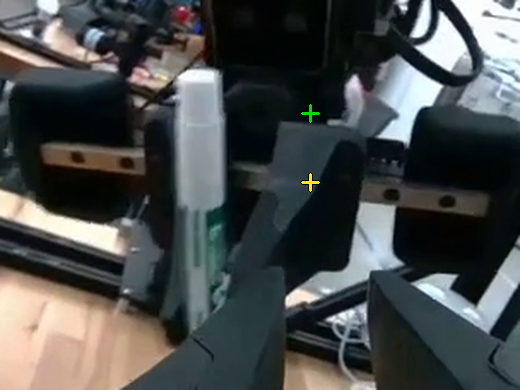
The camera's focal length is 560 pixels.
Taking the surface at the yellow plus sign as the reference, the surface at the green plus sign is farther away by 0.034 m.
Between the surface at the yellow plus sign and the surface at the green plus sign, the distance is 0.043 m.
